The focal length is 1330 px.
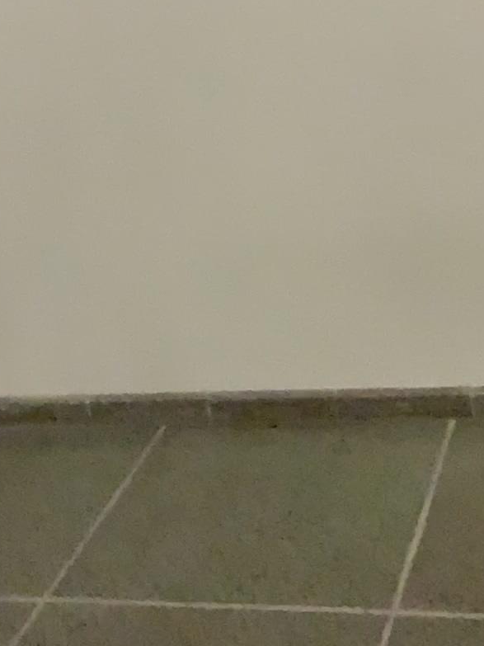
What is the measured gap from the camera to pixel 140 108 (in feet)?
9.20

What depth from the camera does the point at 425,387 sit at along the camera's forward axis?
113 inches

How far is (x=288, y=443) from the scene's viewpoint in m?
2.90

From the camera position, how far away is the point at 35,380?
10.5 feet

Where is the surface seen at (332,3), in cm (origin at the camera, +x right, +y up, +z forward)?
(18, 63, 256)

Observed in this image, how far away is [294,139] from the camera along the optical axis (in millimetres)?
2719

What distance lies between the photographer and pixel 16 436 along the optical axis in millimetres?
3207

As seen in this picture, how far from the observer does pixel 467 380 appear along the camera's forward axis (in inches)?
112

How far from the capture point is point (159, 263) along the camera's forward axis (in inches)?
117

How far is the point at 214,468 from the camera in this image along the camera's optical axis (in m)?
2.86
